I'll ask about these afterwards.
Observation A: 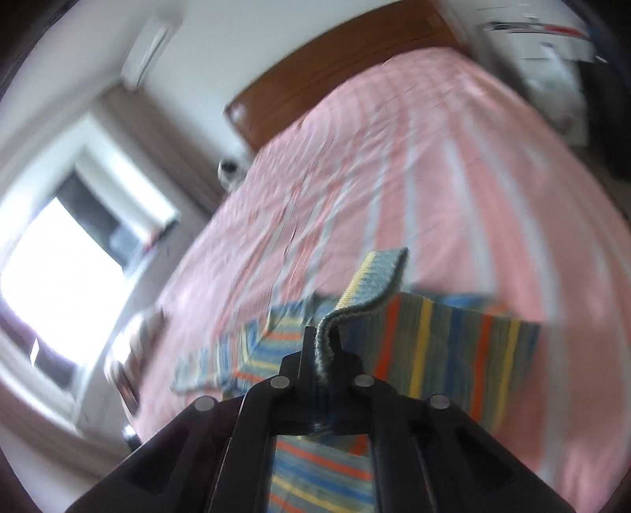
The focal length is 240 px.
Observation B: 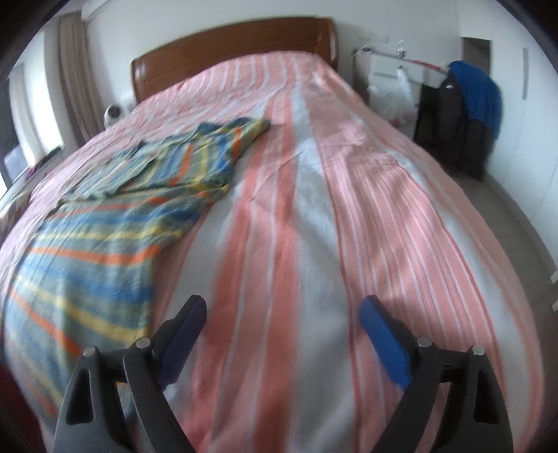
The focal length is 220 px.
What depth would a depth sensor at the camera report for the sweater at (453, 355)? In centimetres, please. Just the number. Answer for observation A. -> 19.5
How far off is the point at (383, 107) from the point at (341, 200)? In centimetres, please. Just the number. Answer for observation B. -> 149.4
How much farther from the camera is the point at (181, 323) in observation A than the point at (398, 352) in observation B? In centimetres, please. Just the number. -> 62.0
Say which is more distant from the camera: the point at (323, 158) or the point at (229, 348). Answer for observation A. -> point at (323, 158)
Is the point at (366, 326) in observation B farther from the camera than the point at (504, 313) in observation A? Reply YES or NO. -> NO
